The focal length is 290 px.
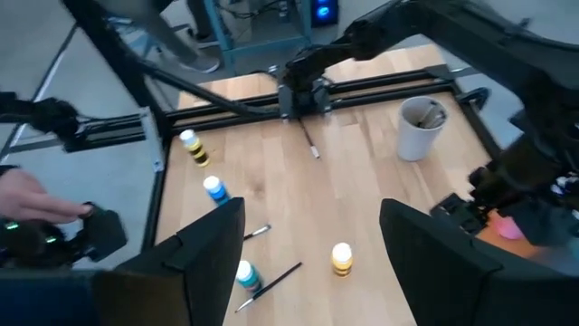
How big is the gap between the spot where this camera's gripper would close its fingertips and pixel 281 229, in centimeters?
48.7

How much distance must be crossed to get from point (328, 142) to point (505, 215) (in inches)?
15.22

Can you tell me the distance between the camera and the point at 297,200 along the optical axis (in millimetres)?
612

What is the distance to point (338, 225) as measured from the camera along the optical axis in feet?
1.874

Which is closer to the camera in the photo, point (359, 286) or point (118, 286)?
point (118, 286)

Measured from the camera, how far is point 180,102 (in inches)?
32.97

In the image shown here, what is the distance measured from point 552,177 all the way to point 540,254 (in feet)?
0.758

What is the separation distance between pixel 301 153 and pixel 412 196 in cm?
25.4

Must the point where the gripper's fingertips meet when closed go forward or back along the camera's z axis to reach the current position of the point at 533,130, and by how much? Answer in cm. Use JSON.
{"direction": "forward", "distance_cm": 17.2}

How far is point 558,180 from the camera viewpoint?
0.963ft

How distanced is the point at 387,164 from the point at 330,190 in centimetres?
13.9

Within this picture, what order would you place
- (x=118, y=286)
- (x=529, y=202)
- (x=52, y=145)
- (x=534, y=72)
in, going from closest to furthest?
(x=118, y=286), (x=534, y=72), (x=529, y=202), (x=52, y=145)

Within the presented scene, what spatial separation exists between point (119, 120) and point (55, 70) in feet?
8.084

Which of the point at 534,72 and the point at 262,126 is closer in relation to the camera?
the point at 534,72

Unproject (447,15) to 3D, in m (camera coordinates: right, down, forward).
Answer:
(0.168, -0.152, 0.307)

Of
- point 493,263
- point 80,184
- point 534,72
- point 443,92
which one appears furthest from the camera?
point 80,184

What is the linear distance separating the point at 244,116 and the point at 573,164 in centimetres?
60.8

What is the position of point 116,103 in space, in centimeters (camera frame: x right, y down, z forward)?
(-128.6, -42.6, 218.9)

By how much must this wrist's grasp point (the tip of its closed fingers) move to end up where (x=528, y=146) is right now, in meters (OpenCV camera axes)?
(0.231, -0.033, 0.183)

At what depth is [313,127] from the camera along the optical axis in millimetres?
720

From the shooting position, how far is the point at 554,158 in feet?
0.901

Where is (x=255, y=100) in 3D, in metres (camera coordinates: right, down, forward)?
(-0.085, -0.157, 0.773)

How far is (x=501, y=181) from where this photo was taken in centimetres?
33.8

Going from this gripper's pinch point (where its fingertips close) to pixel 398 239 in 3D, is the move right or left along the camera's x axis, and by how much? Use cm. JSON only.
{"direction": "right", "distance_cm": 2.4}

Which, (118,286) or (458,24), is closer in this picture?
(118,286)

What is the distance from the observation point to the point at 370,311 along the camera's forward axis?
1.576 feet

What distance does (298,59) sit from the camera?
24.24 inches
